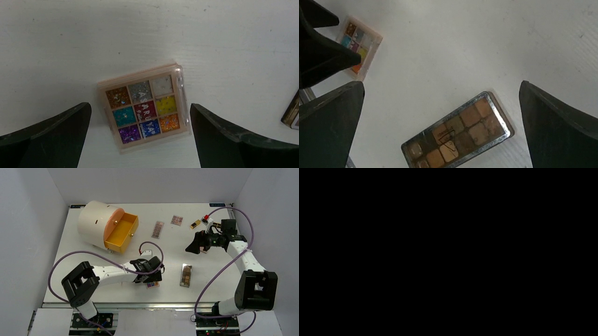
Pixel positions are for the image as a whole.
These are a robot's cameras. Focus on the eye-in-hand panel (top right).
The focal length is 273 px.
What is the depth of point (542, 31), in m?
0.267
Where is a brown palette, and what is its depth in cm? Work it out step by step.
Pixel: (458, 137)
Edge pixels: (443, 117), (467, 161)
Apparent span = √((467 - 443)² + (161 - 117)²) = 50 px
Actual span ≈ 5.2 cm
Depth = focal length × actual span / apparent span = 273 × 5.2 / 50 = 28.4 cm
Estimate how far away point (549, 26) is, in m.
0.264
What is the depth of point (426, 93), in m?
0.324
